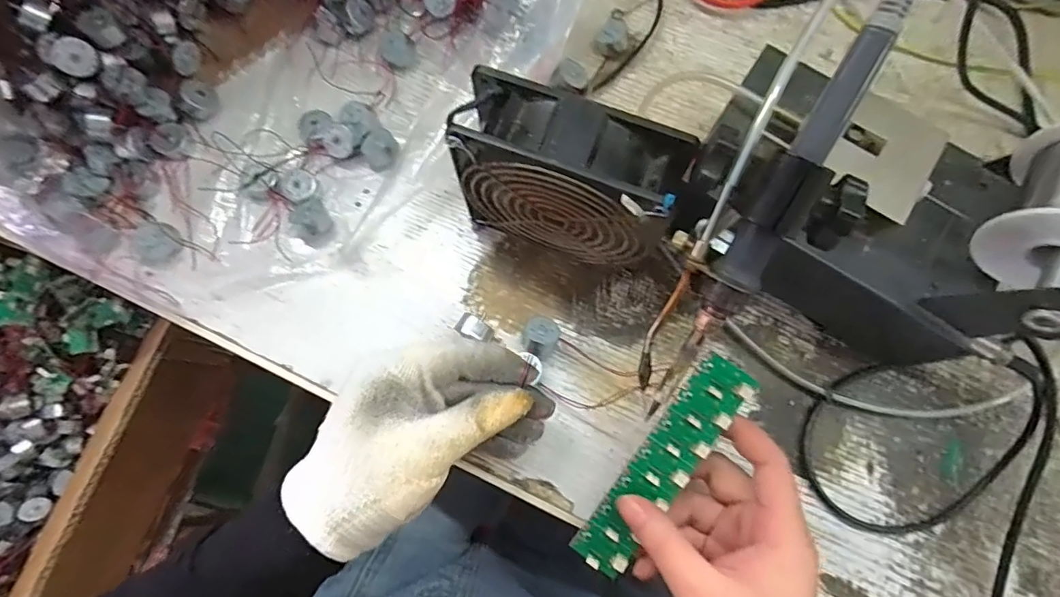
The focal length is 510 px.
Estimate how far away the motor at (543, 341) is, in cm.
33.4
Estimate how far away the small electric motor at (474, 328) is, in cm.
33.3
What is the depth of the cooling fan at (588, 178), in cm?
30.2
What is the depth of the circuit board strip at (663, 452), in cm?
28.3
